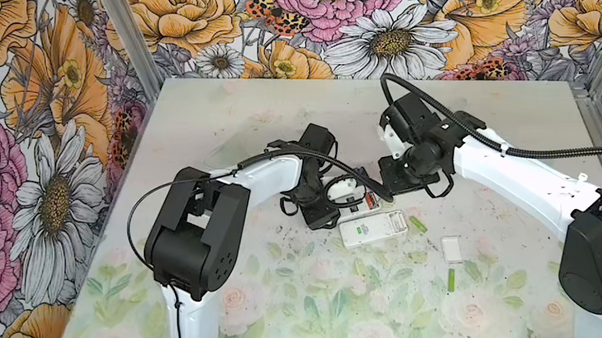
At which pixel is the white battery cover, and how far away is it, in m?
(451, 250), 0.942 m
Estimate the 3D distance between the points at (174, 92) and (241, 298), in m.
0.621
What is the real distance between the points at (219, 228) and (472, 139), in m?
0.335
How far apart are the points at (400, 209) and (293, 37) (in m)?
0.501
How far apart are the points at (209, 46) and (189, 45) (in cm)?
4.9
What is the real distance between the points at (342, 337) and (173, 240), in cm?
42.8
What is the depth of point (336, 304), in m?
0.872
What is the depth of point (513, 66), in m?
1.240
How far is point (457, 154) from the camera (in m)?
0.620
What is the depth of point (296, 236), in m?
0.962
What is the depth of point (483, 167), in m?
0.599
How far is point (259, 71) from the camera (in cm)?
124.6
